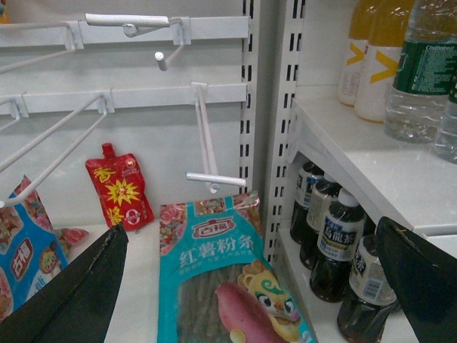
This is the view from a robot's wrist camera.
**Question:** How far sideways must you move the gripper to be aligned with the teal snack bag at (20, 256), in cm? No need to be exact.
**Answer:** 22 cm left to line up with the teal snack bag at (20, 256).

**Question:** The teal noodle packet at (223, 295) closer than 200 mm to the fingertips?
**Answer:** no

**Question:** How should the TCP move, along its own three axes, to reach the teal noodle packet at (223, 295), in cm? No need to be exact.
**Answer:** In the tool frame, the offset from the fingertips to the teal noodle packet at (223, 295) is 1 cm left, 29 cm down and 20 cm forward.

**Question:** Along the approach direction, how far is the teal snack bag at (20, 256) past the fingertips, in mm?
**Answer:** Something like 154 mm.

